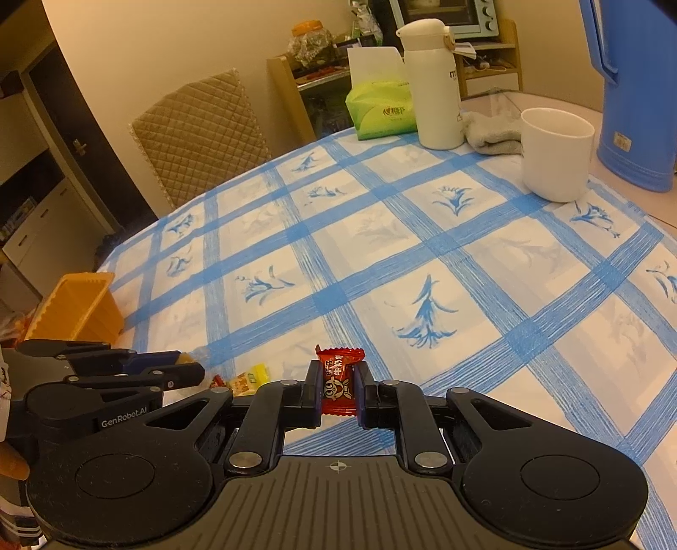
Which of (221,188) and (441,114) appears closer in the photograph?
(441,114)

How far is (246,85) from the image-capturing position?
1.020 m

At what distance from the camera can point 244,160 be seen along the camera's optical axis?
1047 millimetres

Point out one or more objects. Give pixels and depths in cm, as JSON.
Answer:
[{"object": "orange basket", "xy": [80, 308], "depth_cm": 39.6}, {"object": "red wrapped candy", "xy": [337, 380], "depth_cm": 13.5}]

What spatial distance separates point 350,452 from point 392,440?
0.090 ft

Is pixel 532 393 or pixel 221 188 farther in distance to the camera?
pixel 221 188

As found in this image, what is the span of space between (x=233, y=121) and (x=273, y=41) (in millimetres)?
394

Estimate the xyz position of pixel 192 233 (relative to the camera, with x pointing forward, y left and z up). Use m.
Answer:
(0.438, 0.220, 0.090)

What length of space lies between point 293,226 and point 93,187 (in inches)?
125.92

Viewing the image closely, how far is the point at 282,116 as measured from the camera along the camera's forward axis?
115.9 centimetres

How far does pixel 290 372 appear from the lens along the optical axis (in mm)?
236

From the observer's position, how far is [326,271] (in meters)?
0.298

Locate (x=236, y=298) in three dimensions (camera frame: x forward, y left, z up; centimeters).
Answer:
(31.1, 10.3, -0.6)

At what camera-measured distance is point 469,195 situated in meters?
0.316

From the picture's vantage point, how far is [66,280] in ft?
1.211

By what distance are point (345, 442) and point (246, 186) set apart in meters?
0.435

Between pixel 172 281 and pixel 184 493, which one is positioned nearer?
pixel 184 493

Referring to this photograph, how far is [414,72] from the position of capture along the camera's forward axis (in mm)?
330
